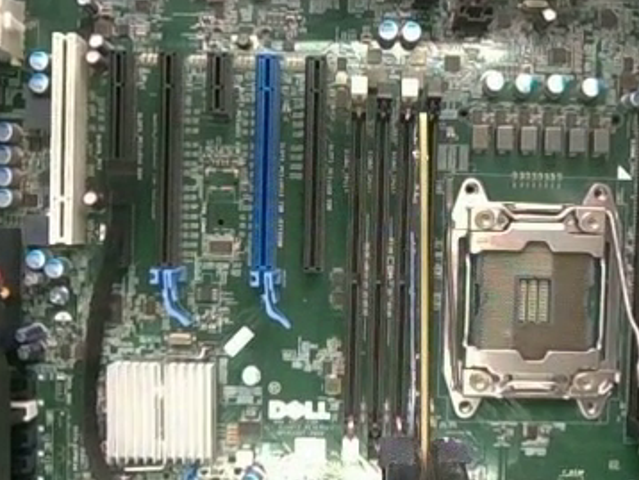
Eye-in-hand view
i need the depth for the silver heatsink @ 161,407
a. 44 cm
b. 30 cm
b
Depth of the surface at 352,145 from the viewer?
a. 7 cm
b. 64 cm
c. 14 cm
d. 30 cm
d
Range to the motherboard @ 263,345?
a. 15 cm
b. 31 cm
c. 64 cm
b
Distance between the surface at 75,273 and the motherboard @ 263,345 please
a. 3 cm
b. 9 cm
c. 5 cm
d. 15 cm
b
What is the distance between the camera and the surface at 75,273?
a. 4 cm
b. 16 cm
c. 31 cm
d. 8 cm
c
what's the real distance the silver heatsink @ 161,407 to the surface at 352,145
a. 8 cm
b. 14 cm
b
